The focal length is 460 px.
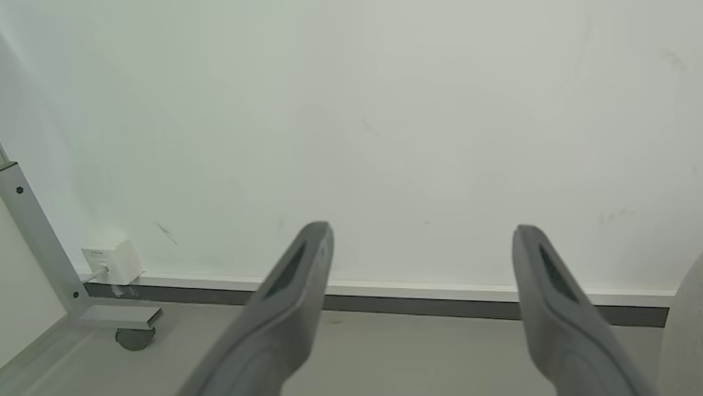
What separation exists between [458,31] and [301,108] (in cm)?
27.4

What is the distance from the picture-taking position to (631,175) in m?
0.59

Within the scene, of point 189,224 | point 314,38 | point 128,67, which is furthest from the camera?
point 189,224

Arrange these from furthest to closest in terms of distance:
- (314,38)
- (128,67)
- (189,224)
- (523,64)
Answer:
(189,224) → (128,67) → (314,38) → (523,64)

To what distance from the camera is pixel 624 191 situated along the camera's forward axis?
607 mm

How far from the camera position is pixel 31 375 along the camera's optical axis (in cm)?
91.2

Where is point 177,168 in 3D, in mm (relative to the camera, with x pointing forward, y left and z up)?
(893, 313, 53)

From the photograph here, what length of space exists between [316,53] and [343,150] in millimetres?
152

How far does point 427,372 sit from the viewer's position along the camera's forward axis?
72.7 cm

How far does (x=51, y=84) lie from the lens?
0.91m

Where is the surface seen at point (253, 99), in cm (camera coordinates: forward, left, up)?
(76.9, 15.5, 15.7)

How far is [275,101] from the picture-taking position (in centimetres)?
75.6

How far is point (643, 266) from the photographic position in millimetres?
645

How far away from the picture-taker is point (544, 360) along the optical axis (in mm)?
82

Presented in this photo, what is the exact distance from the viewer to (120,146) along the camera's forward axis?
3.018 feet

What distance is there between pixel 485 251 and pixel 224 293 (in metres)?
0.55

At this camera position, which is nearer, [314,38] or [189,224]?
[314,38]

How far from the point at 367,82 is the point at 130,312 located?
0.63 m

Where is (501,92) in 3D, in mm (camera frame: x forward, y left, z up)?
(614, -205, 147)

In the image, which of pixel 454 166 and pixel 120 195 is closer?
pixel 454 166

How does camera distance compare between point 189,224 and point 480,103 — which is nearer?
point 480,103

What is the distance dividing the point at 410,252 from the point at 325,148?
0.23 m

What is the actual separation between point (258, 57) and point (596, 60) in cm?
48.8
